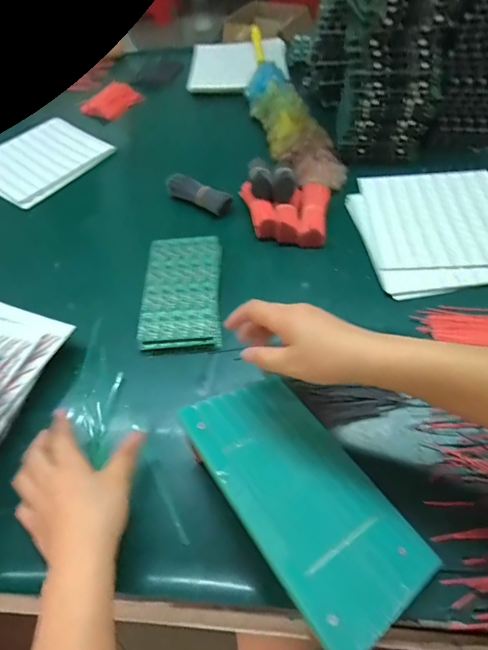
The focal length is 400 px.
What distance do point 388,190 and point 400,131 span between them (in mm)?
106

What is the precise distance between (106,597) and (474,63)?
32.53 inches

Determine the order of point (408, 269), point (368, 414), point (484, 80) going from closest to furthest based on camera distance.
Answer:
point (368, 414), point (408, 269), point (484, 80)

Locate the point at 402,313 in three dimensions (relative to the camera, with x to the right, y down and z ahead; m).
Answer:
(0.210, -0.015, 0.531)

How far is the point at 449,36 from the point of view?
575 millimetres

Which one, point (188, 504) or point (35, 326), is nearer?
point (188, 504)

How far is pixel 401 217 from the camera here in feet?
2.099

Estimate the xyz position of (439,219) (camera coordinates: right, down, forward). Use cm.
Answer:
(30.6, -16.6, 62.8)

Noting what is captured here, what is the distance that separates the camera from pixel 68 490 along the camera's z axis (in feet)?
1.184

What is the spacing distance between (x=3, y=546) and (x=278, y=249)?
0.499m

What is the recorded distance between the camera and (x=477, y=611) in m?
0.340

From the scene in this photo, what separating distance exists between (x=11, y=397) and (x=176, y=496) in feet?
0.728

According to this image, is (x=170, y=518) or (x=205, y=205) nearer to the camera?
(x=170, y=518)

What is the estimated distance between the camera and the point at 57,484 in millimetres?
370

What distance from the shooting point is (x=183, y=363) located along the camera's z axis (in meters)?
0.514

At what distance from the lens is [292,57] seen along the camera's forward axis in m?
0.962

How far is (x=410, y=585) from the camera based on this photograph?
0.326 m

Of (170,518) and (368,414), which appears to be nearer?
(170,518)

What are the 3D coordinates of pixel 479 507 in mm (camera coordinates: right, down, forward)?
(233, 181, 397)

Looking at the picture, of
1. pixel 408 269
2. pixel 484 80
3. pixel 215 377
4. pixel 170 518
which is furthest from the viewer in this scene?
pixel 484 80

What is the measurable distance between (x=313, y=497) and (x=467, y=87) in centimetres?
67.6

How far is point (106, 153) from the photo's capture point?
805mm

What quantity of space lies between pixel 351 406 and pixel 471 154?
1.890 ft
